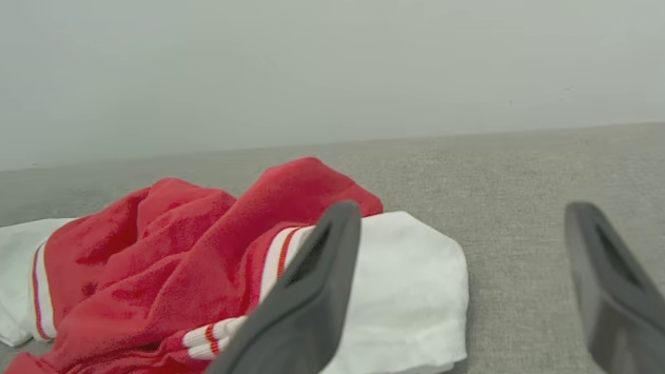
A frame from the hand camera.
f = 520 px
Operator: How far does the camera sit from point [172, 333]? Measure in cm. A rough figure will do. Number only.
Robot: 22
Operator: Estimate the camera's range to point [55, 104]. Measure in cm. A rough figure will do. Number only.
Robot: 77
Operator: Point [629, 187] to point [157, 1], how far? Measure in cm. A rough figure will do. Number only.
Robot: 57
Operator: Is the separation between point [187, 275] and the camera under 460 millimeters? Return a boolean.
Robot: true
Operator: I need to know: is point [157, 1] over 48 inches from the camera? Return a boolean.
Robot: false
